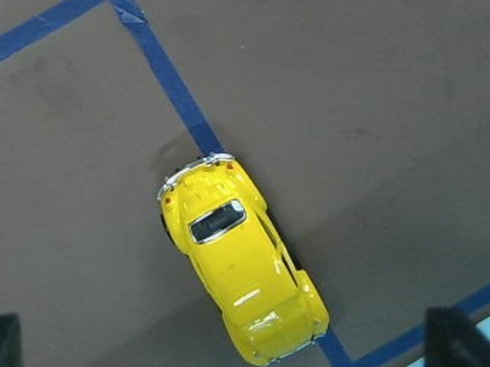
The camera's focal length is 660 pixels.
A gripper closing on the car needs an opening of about 4 cm.
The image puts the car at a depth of 30 cm.
